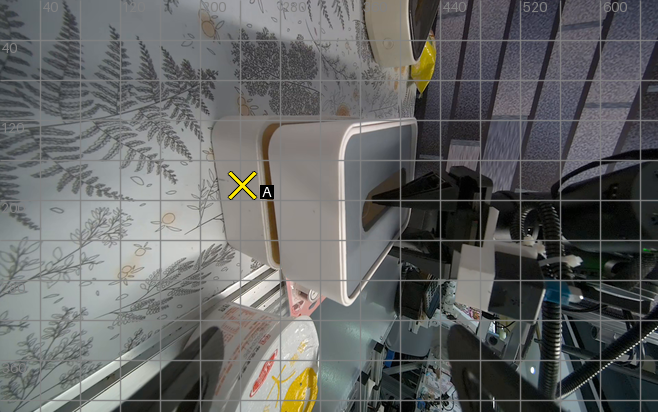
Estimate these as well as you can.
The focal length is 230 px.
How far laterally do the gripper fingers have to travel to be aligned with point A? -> left 7.2 cm
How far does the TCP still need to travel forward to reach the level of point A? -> 10.9 cm
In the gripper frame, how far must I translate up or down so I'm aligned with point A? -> up 1.7 cm
